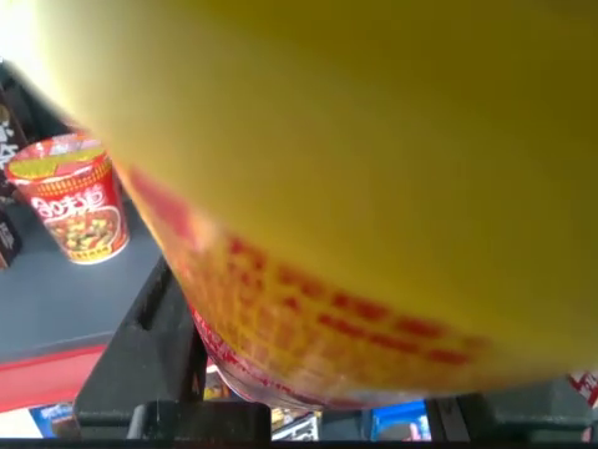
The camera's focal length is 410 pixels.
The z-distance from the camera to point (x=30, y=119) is 450 mm.
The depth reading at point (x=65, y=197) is 331 mm.
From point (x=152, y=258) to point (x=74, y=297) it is 77 mm.
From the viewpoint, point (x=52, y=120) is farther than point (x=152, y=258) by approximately 81 mm.
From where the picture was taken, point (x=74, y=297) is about 354 mm away.
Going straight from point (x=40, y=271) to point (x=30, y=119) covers 189 mm.
